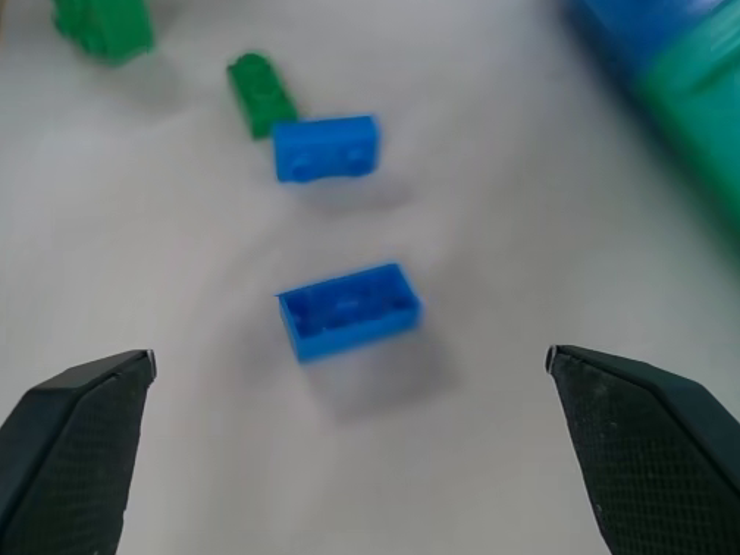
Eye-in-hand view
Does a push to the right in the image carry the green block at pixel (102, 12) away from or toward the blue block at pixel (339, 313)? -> toward
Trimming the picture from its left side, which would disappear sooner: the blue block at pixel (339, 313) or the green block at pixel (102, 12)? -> the green block
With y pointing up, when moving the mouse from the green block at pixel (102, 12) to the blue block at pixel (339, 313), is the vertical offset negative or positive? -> negative
